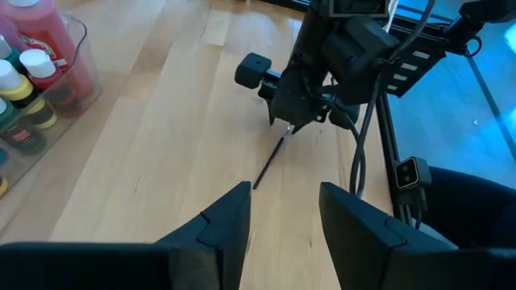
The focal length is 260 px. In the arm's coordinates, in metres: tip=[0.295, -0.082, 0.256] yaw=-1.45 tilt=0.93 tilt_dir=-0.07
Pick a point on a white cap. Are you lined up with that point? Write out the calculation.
White cap: pixel (35, 59)
Where the gripper would land if it went straight down: (218, 271)
Gap right in the picture ≈ -0.244 m
Gap up in the picture ≈ 0.207 m
Picture right, in the arm's axes = (cos(yaw), sin(yaw)) = (cos(-1.45), sin(-1.45)) = (0.121, -0.993)
Picture up, in the arm's axes = (-sin(yaw), cos(yaw)) = (0.993, 0.121)
Move = gap right × picture right + gap up × picture up = -0.244 × (0.121, -0.993) + 0.207 × (0.993, 0.121) = (0.176, 0.267) m
Target = tip + move = (0.295, -0.082) + (0.176, 0.267) = (0.471, 0.185) m
Distance to move = √(0.176² + 0.267²) = 0.320 m
Lined up (within 0.02 m)? 0.320 ≥ 0.02, so no
